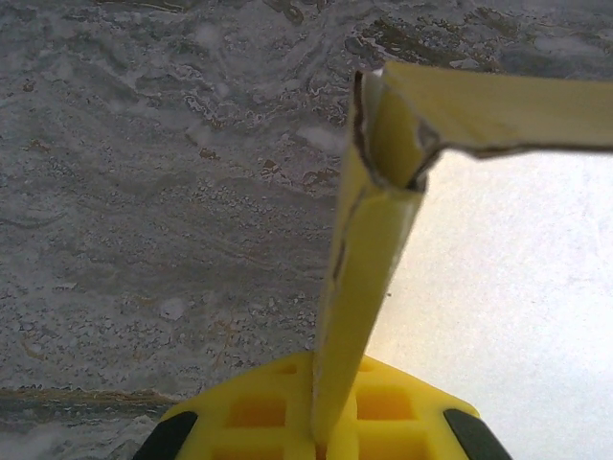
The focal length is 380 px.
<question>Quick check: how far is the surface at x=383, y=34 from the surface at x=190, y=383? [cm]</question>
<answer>22.2</answer>
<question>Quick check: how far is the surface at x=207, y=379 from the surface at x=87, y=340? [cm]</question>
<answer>5.8</answer>
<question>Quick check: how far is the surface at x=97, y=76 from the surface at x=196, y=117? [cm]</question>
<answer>7.4</answer>
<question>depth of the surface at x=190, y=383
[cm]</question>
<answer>15.7</answer>
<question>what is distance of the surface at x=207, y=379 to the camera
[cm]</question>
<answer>15.7</answer>
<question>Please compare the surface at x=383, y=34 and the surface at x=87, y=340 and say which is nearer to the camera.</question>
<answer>surface at x=87, y=340</answer>
